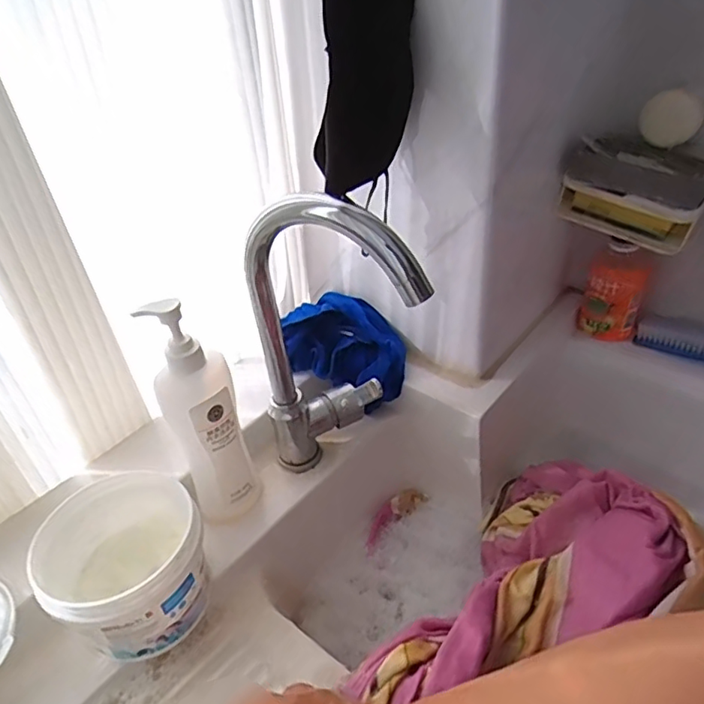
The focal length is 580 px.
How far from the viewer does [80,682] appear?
469 millimetres

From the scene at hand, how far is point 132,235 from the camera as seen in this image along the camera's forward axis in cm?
68.0

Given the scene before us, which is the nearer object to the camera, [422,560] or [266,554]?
[422,560]

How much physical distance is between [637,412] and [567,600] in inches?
11.98

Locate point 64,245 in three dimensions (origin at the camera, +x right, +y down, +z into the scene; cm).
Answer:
(-24.3, -9.0, 48.9)

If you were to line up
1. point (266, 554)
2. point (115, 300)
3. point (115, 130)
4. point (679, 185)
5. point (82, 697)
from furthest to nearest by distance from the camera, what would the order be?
1. point (266, 554)
2. point (115, 300)
3. point (115, 130)
4. point (679, 185)
5. point (82, 697)

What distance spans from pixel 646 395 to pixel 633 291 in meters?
0.123

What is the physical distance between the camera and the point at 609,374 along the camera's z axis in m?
0.701

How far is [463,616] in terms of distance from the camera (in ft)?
1.515

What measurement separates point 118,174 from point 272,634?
1.656 feet

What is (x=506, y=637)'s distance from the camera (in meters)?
0.485

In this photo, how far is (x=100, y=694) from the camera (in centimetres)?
46.5

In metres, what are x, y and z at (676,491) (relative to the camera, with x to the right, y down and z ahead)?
(0.424, 0.182, 0.756)

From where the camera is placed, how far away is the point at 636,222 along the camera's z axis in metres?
0.592

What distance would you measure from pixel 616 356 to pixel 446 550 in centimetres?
31.8

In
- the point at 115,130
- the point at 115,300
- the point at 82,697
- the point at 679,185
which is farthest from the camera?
the point at 115,300

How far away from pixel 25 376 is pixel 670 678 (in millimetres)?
519

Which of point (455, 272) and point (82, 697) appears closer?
point (82, 697)

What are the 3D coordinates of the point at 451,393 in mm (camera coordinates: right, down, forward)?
(112, 47, 650)

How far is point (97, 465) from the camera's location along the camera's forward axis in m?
0.622

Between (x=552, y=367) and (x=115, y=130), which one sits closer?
(x=115, y=130)

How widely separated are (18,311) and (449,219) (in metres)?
0.398

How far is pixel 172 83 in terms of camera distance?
0.588 metres
